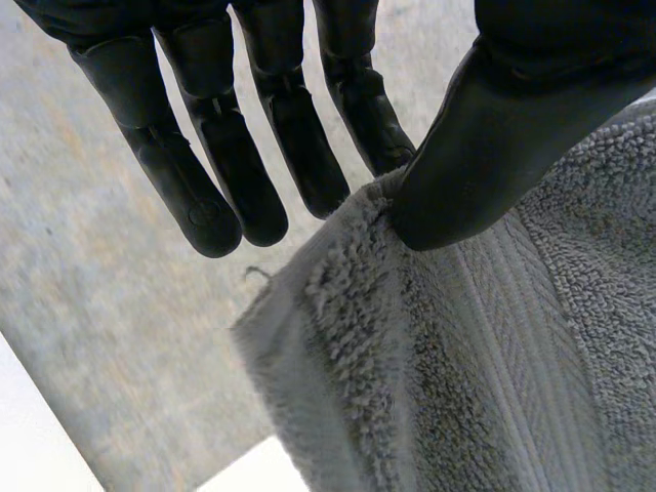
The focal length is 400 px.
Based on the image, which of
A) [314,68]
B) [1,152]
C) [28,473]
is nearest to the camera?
[28,473]

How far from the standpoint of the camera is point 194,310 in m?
0.66

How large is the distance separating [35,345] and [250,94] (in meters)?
0.53

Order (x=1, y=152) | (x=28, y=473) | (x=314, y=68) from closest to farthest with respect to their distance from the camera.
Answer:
(x=28, y=473), (x=1, y=152), (x=314, y=68)

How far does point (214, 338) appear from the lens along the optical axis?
668mm

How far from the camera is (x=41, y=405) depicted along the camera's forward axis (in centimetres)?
57.7

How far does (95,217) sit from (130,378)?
25.9cm

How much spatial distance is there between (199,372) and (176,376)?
0.04 m

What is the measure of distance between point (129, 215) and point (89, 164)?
10.0 centimetres

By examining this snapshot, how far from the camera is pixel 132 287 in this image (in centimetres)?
63.7

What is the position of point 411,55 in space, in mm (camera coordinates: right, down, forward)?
(168, -395, 816)

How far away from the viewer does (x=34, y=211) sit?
0.60m

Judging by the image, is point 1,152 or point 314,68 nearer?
point 1,152

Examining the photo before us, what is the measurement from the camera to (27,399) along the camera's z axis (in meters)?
0.57

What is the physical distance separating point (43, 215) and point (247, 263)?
316 mm

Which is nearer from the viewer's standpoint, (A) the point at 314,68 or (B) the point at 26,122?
(B) the point at 26,122

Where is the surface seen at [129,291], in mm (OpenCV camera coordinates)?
(-316, 67, 636)

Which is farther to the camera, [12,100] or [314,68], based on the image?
[314,68]

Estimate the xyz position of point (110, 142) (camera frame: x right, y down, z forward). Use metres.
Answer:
(-0.350, -0.171, 0.640)

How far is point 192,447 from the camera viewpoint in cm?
64.6

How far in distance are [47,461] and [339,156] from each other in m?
0.64

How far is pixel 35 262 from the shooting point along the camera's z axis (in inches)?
23.67

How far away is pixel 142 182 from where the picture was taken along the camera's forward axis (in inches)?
25.62
